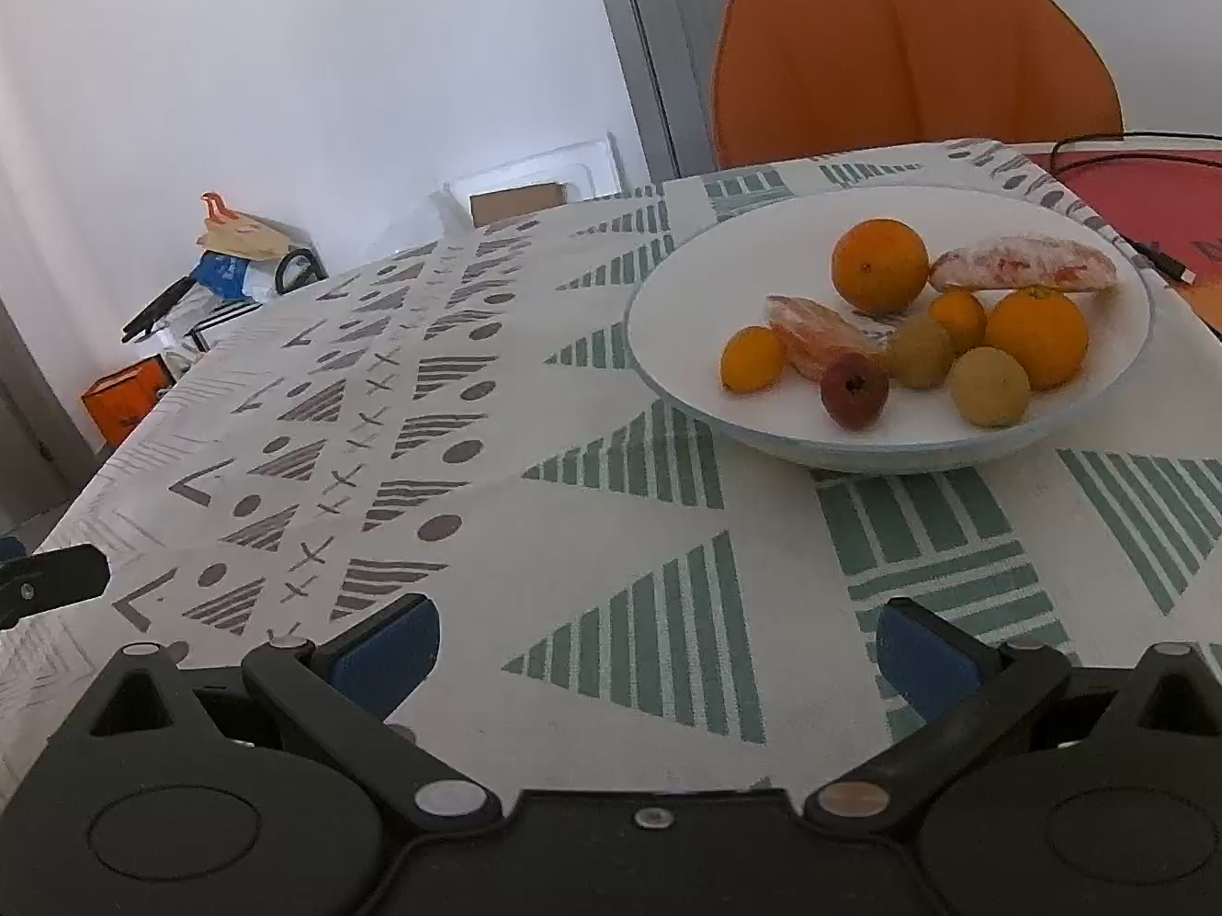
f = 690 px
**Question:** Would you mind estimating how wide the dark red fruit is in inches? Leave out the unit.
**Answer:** 1.0

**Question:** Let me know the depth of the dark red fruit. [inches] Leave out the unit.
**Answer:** 8.7

